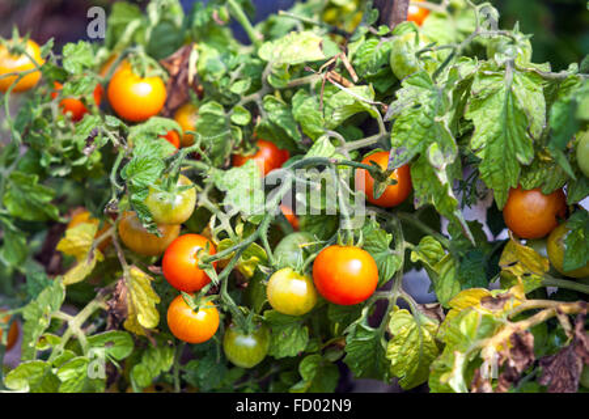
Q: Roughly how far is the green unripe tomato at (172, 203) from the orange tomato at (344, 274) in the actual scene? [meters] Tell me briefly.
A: Estimated: 0.102 m.
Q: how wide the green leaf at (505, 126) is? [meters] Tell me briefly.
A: 0.036 m wide.
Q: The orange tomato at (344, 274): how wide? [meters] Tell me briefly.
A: 0.033 m or so.
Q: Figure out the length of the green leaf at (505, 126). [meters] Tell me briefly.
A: close to 0.065 m
